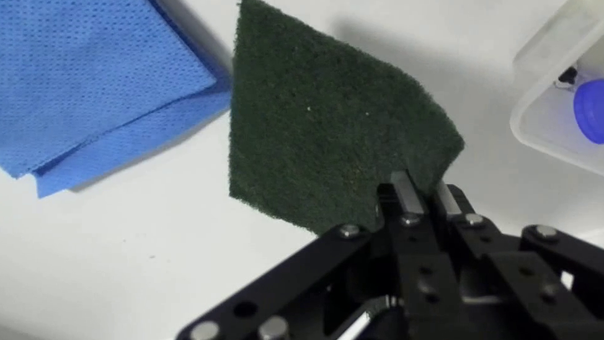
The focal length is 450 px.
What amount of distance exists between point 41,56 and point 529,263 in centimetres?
28.8

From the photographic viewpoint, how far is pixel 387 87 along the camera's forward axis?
0.485 feet

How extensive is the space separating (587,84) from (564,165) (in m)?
0.107

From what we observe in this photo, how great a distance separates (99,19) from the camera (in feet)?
0.860

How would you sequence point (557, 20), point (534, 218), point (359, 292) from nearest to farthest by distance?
point (359, 292) < point (557, 20) < point (534, 218)

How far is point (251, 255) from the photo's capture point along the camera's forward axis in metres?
0.460

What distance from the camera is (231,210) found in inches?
15.67

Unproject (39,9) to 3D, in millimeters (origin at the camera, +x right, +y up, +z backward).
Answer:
(-142, 87, -257)

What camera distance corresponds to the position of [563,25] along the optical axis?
249 mm

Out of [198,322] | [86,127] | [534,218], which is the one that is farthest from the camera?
[534,218]

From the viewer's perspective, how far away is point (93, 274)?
48.9cm

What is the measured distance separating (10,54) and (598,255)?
31.1cm

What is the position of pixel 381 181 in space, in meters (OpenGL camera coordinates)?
(0.029, -0.004, -0.165)

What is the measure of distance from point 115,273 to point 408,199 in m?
0.423

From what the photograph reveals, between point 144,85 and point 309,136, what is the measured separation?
0.167 m

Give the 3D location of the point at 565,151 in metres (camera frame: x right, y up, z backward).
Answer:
(0.196, 0.013, -0.322)

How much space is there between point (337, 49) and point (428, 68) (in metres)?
0.152

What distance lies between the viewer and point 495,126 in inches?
12.53

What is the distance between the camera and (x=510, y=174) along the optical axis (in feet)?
1.178

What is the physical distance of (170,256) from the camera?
18.17 inches

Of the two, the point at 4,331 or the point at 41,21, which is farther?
the point at 4,331

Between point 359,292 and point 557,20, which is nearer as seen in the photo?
point 359,292

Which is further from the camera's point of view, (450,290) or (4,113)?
(4,113)
